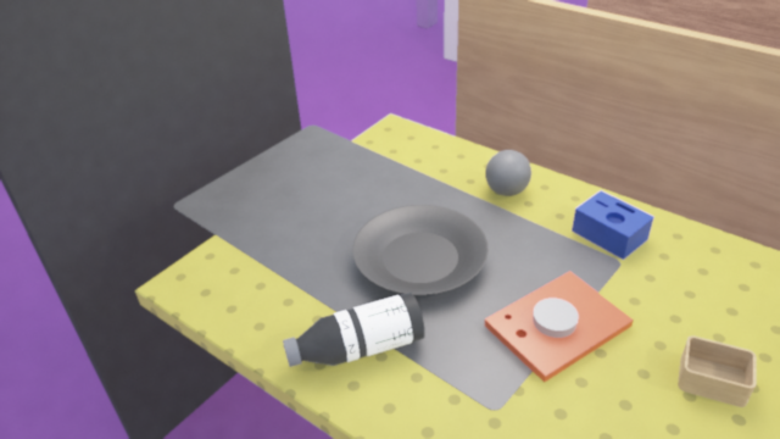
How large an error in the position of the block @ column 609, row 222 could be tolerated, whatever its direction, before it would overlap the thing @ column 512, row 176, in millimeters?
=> 87 mm
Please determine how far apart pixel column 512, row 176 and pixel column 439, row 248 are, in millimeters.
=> 151 mm
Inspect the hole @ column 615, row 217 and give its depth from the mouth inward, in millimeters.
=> 10 mm
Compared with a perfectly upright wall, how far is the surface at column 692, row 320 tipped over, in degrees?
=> 90 degrees
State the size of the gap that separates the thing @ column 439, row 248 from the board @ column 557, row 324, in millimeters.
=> 52 mm
